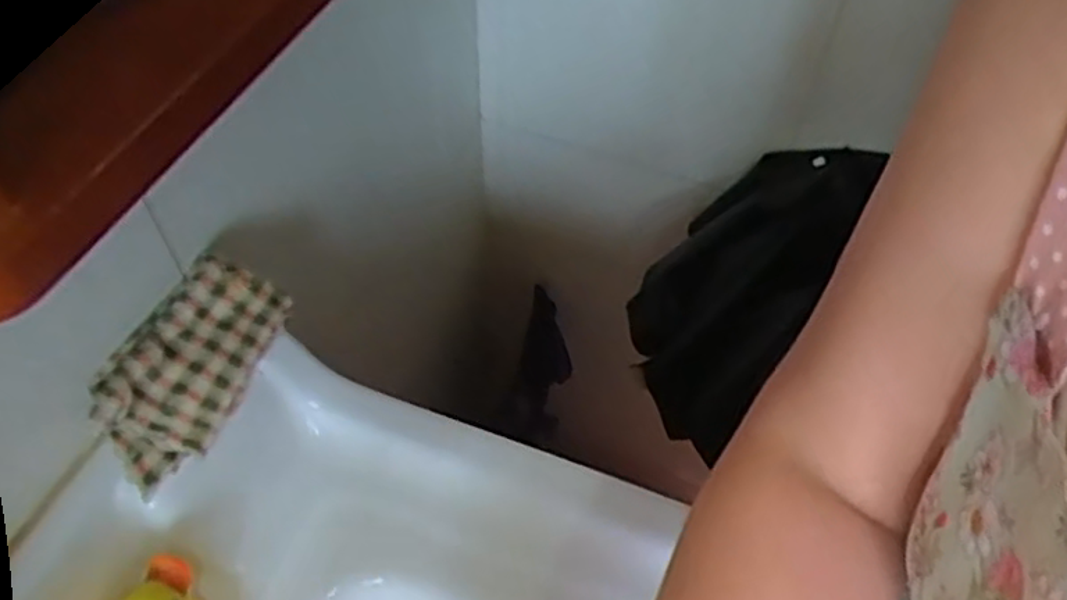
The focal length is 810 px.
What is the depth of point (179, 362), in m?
0.432
